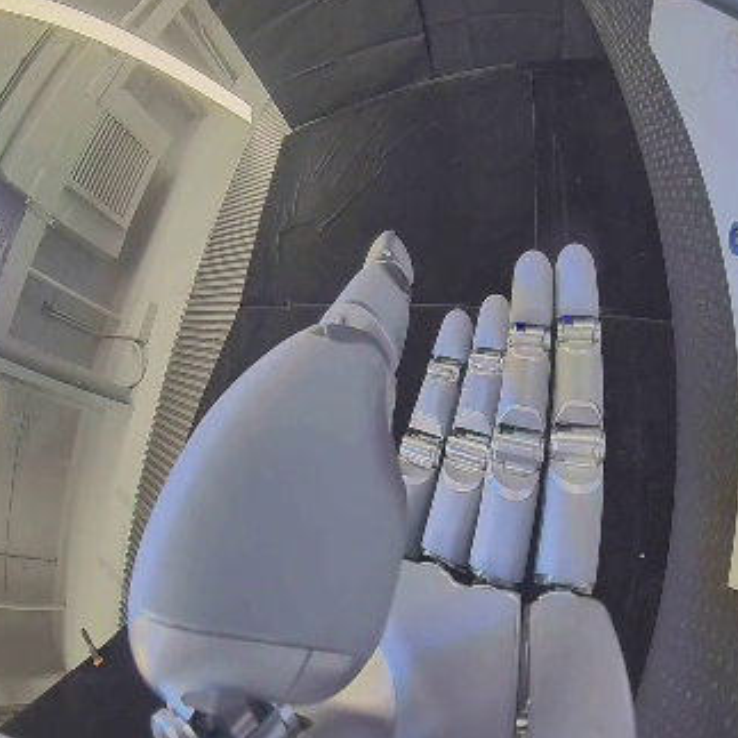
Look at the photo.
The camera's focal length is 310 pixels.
how far apart the surface at [263, 314] and the surface at [309, 188]
Options: 0.435 meters | 0.913 meters
Answer: 0.435 meters
How far from the camera would you say the surface at [444, 94] is?
Options: 0.934 meters | 0.206 meters | 1.990 meters | 0.438 meters
Answer: 0.934 meters
Is the surface at [126, 161] nearer to the camera than the surface at [371, 190], or the other way round?
Options: the surface at [126, 161] | the surface at [371, 190]
Answer: the surface at [371, 190]
Roughly how far is the surface at [371, 190] from the surface at [172, 250] in the actual scene?
Options: 1.368 meters | 0.217 meters | 0.741 meters | 0.401 meters
Answer: 1.368 meters
Need the camera-distance difference: the surface at [263, 314] minus the surface at [471, 284].
Options: 0.236 meters | 0.331 meters | 0.651 meters | 0.464 meters
Answer: 0.331 meters
